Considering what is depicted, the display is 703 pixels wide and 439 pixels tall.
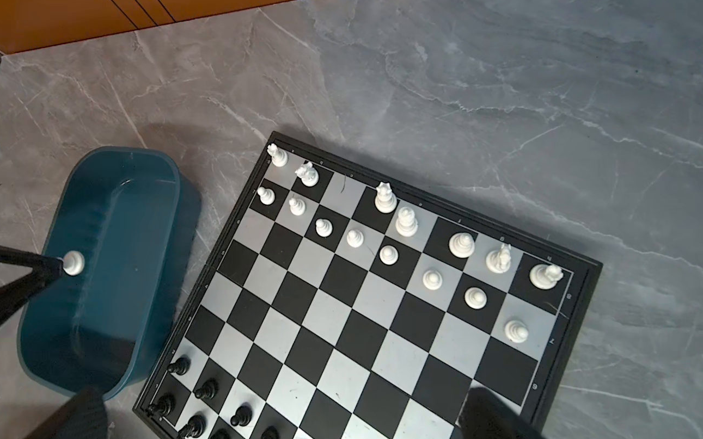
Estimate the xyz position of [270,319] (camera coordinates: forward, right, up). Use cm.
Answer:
(35.6, -8.2, -9.1)

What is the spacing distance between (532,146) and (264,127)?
281 mm

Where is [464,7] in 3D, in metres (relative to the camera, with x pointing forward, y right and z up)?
(0.427, 0.121, 0.222)

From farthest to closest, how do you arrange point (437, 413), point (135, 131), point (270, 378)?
1. point (135, 131)
2. point (270, 378)
3. point (437, 413)

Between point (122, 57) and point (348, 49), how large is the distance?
353mm

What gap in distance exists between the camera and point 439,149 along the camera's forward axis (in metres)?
0.394

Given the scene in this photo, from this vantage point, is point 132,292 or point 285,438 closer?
point 285,438

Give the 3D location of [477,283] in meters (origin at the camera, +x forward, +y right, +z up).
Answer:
(0.341, 0.101, -0.050)

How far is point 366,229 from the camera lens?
0.364 meters

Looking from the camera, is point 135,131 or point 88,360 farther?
point 135,131

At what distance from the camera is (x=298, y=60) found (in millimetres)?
446

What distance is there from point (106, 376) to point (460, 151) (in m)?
0.441

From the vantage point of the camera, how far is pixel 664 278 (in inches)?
13.59

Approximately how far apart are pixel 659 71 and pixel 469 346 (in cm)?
29.0

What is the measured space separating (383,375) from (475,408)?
0.816 ft

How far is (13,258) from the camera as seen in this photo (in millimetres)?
227

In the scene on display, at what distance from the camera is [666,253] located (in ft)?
1.145

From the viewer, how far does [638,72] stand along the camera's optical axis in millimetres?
385

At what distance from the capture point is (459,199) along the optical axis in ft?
1.246

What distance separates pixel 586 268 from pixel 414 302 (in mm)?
133

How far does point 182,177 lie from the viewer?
1.196 feet

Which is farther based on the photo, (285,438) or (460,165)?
(460,165)

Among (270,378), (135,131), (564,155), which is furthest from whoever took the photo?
(135,131)
